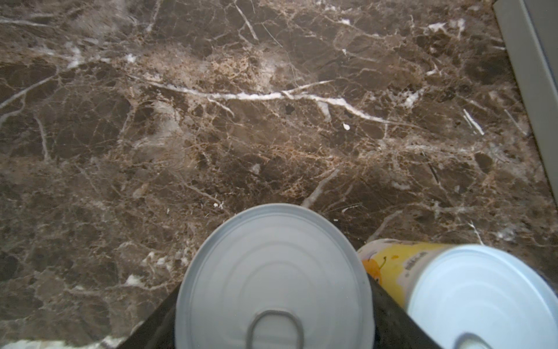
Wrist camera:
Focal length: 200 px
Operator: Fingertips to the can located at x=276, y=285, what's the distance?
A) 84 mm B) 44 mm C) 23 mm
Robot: C)
